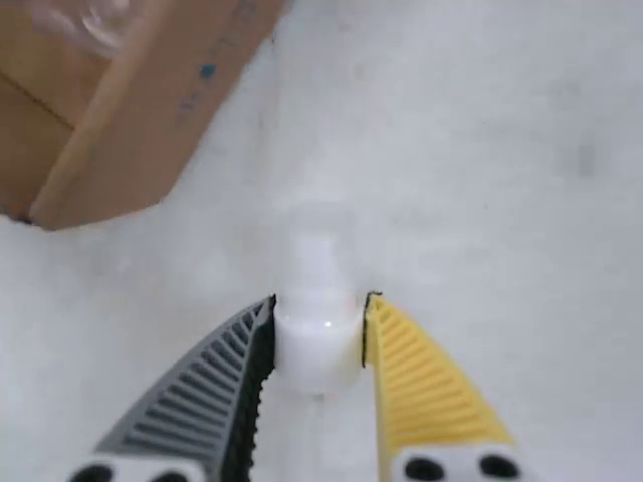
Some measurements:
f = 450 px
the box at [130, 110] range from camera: 3.9 in
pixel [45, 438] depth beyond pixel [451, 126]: 1.7 in
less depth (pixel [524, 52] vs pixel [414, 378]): pixel [414, 378]
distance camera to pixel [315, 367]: 4.5 in
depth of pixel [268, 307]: 4.9 in
